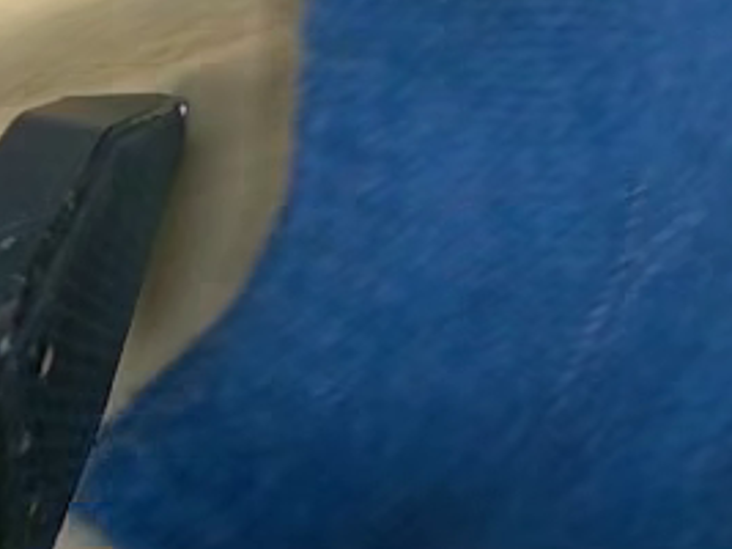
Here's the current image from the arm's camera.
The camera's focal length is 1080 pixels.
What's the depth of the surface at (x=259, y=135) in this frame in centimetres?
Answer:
about 10.4 centimeters
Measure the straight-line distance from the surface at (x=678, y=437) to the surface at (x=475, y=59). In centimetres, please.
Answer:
about 4.0 centimeters
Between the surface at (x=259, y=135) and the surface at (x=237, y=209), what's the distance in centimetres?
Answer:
about 0.8 centimeters
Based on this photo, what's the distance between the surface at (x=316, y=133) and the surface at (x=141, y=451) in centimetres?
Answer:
about 3.2 centimeters
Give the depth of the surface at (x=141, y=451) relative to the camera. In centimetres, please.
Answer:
about 9.4 centimeters
